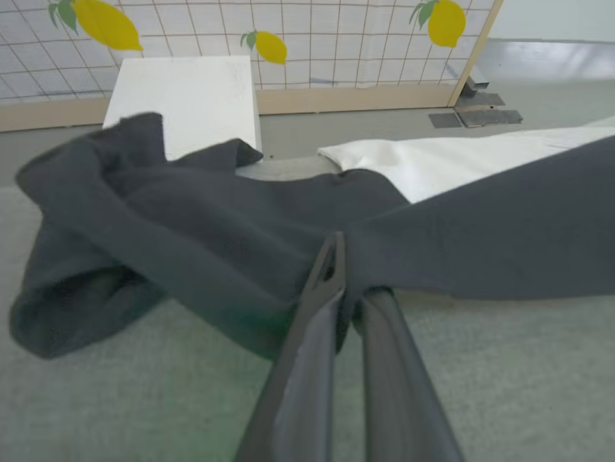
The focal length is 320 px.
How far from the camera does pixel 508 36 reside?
745 millimetres

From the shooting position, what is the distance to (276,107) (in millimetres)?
661

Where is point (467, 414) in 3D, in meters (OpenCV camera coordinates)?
(0.056, 0.065, 0.107)

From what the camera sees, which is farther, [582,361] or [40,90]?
[40,90]

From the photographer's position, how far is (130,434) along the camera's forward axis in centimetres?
10.8

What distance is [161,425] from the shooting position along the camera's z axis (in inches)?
4.26

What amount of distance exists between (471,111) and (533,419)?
2.477 feet

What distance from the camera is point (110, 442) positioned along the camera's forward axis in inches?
4.21

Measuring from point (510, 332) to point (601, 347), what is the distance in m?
0.039

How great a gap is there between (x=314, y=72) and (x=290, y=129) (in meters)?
0.122

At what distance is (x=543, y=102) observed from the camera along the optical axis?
2.422ft

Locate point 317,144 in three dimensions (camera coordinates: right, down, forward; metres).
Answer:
(0.020, -0.180, 0.646)

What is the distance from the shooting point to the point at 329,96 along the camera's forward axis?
0.653 meters

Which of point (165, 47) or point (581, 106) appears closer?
point (165, 47)

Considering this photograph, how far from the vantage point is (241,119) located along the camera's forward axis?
18.94 inches

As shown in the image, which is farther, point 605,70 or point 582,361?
point 605,70

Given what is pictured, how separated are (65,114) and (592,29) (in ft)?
4.213

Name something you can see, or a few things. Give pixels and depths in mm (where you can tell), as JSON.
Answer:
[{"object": "tabletop", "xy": [567, 385], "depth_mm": 111}, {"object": "garment", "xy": [503, 218]}]
